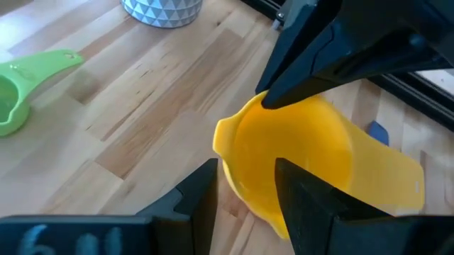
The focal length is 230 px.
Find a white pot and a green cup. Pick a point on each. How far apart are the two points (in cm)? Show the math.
White pot: pixel (163, 13), depth ~ 32.4 cm
Green cup: pixel (24, 73), depth ~ 22.9 cm
Gap in the image plane ~ 15.6 cm
Depth gap = 32.4 - 22.9 = 9.5 cm
Distance = sqrt(gap in the image plane**2 + depth gap**2) = sqrt(15.6**2 + 9.5**2) = 18.3 cm
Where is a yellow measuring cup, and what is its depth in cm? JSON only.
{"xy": [303, 133], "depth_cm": 14.7}
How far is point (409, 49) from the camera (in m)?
0.088
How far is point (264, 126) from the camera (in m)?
0.138
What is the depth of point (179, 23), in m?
0.350
